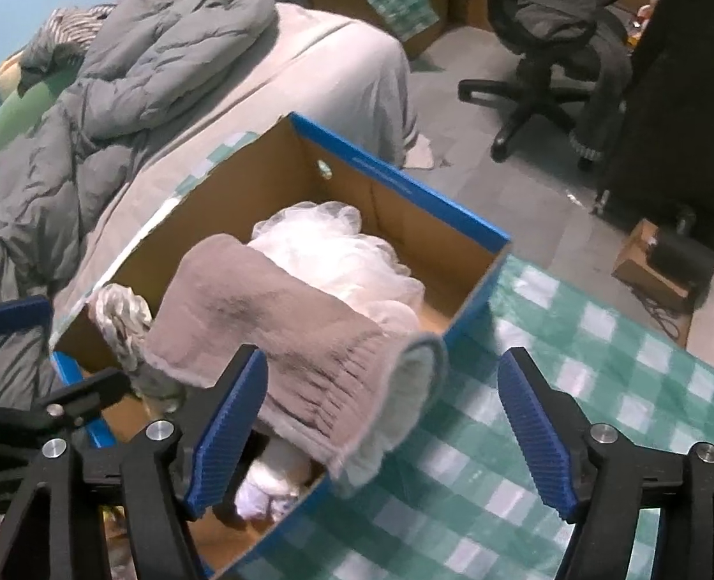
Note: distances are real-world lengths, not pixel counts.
The estimated distance from point (341, 309) to point (427, 399) is 0.067 metres.
The estimated distance from point (198, 268) to point (387, 285) is 0.124 metres.
The estimated distance from point (450, 87) to point (580, 15) is 0.825 metres.
Looking at point (92, 201) and point (427, 399), the one further back is point (92, 201).
The difference in camera distance, point (387, 285) minus point (341, 309), is 0.050 metres.
Comparing how far point (580, 15) and point (198, 268) are from the camera, the farther is point (580, 15).
The estimated depth of point (450, 87) from the camera is 1.420 metres.
